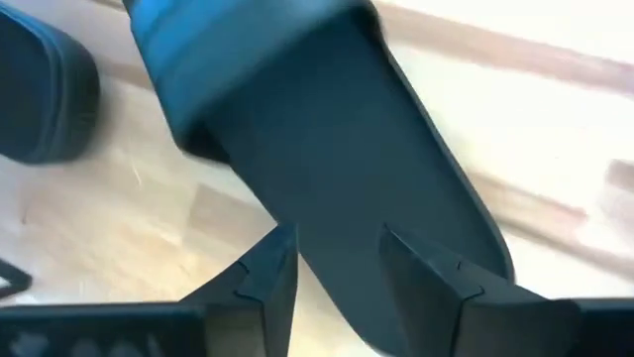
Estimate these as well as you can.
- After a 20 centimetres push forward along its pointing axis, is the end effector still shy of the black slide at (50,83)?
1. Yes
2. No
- 2. No
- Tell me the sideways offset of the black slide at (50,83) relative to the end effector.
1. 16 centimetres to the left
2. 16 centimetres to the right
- 1. 16 centimetres to the left
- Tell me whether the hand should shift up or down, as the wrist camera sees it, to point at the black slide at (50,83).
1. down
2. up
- 2. up
